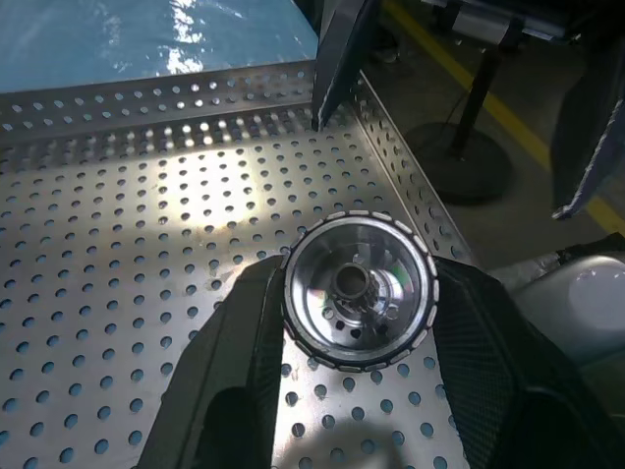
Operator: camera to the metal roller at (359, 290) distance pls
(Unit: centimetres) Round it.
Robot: 9 cm.
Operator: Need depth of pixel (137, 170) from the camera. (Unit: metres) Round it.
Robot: 0.28 m.
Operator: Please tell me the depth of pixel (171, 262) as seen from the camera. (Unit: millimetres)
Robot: Maybe 232 mm.
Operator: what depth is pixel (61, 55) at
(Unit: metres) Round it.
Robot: I'd estimate 0.37 m.
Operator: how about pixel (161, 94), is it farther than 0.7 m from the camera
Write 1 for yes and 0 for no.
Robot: 0
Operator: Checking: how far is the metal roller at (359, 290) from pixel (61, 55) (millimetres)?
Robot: About 423 mm apart.
